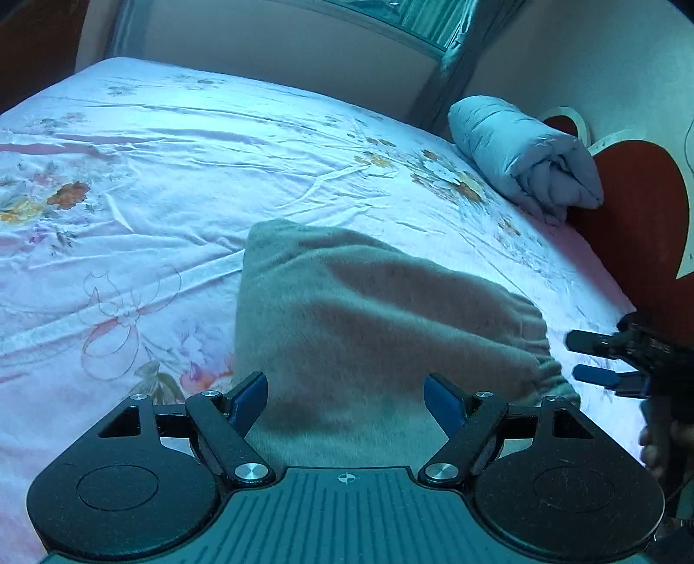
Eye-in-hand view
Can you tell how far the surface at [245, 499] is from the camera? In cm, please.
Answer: 5.3 centimeters.
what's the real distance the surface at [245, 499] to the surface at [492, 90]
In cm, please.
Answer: It's about 213.8 centimeters.
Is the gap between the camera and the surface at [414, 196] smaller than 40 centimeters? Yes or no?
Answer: No.
